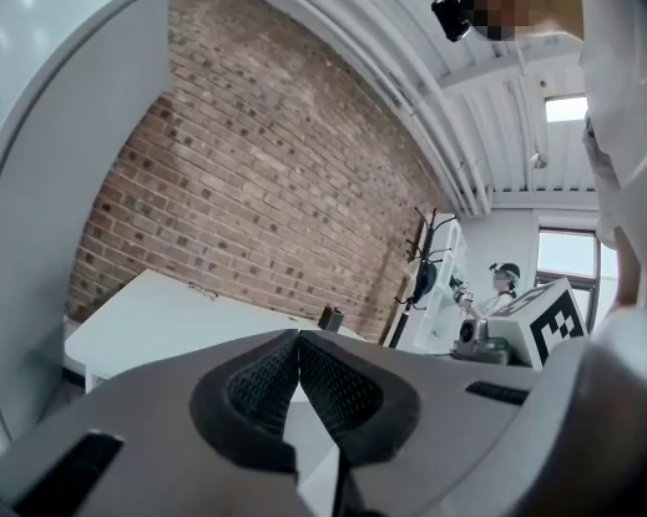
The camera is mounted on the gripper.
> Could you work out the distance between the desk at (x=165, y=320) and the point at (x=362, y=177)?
Roughly 51.9 in.
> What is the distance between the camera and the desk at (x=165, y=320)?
It's 15.4 in away.
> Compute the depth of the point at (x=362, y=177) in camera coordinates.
48.7 in, roughly.
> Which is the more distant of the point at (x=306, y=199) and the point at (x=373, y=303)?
The point at (x=373, y=303) is the more distant one.
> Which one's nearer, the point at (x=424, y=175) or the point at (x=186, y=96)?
That would be the point at (x=186, y=96).
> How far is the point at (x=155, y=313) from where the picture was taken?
Estimated at 15.3 in.
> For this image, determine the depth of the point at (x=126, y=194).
It's about 19.3 in away.
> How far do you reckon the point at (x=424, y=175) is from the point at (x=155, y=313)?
Approximately 91.8 in.
